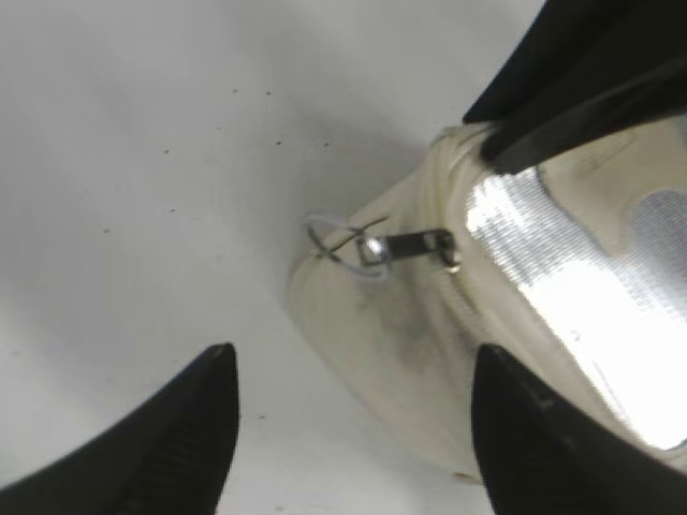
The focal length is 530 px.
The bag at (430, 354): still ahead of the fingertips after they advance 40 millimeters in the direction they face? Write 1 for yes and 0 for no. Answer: 1
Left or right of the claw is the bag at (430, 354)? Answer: right
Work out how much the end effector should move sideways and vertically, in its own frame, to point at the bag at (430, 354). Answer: right 29 millimeters, down 33 millimeters
